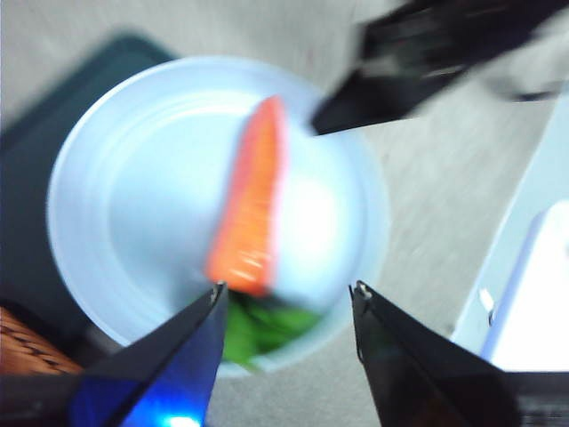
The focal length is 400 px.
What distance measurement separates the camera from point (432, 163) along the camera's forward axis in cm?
40.0

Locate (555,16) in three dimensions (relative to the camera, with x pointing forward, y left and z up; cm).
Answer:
(19.2, -12.6, 9.4)

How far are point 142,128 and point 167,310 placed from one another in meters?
0.13

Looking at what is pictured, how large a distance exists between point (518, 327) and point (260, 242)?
25.5 centimetres

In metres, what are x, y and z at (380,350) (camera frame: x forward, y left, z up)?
(0.105, -0.023, -0.036)

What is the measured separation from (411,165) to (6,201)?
345mm

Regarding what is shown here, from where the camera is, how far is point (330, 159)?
0.34m

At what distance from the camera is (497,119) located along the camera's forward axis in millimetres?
436

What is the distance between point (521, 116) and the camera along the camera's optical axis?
0.44 metres

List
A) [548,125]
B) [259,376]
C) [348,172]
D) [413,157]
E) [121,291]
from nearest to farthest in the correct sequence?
[121,291]
[259,376]
[348,172]
[413,157]
[548,125]

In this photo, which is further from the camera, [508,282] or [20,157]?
[508,282]

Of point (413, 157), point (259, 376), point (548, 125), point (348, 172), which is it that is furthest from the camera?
point (548, 125)

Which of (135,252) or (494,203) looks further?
(494,203)

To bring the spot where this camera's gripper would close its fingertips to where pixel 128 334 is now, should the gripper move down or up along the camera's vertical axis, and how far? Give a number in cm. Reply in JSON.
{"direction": "down", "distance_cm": 4.5}

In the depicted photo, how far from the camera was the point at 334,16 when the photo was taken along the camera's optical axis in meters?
0.45

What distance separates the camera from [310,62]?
41.9cm

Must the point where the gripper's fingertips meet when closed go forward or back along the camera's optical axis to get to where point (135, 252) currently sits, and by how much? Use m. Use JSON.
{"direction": "forward", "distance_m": 0.133}

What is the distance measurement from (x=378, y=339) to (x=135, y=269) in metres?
0.20

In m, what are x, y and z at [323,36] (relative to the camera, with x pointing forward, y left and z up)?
(0.435, -0.034, 0.190)

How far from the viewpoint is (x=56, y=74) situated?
0.36 metres

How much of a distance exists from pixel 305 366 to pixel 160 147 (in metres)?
0.20

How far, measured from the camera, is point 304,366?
1.019ft

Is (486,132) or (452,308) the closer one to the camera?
(452,308)

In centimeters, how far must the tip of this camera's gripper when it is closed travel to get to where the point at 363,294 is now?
2.5

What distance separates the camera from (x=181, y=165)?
11.14 inches

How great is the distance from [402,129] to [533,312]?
8.19 inches

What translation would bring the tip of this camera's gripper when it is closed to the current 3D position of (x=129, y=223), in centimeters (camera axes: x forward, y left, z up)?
(13.6, 10.7, 2.0)
